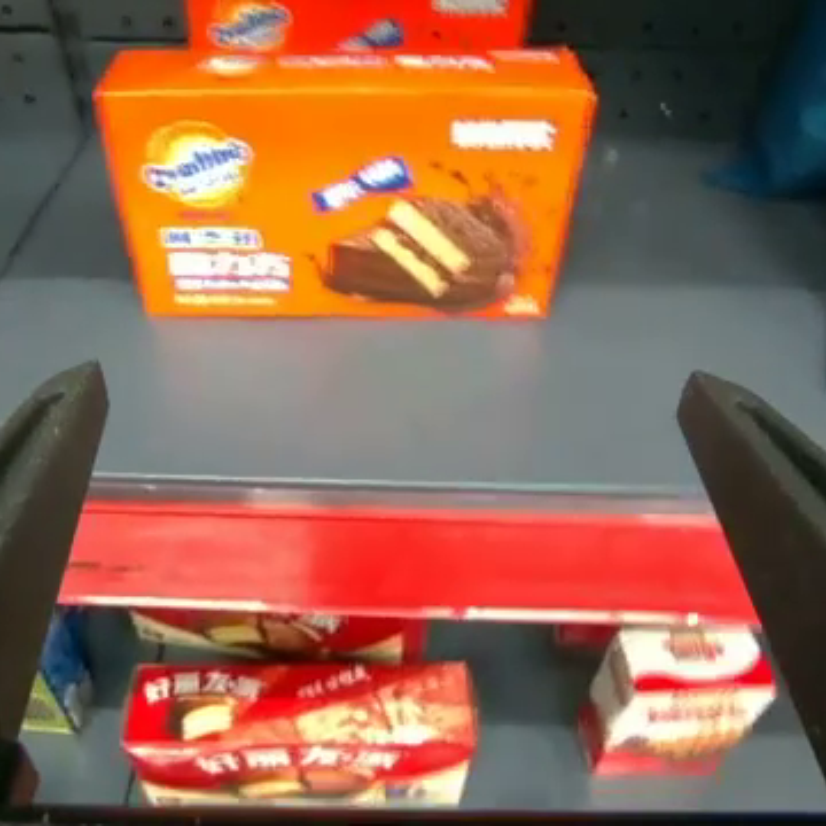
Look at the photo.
Give me the longest visible dimension of the orange box at pixel <345, 184>. A rough figure will do. Use a full sentence. Answer: Measured along its longest side, the orange box at pixel <345, 184> is about 18 cm.
The orange box at pixel <345, 184> width? A rough figure will do. Use a full sentence. Answer: A grasp on the orange box at pixel <345, 184> requires a jaw opening of about 11 cm.
What's the z-distance of the orange box at pixel <345, 184> from the camera? A rough figure will do. Use a full sentence. Answer: Along the camera's viewing axis, the orange box at pixel <345, 184> is 29 cm out.
